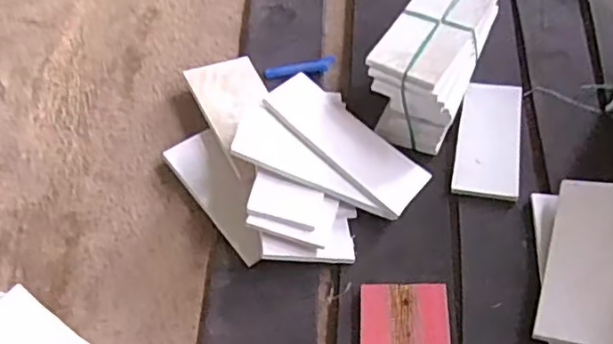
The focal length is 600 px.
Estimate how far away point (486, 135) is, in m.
1.03
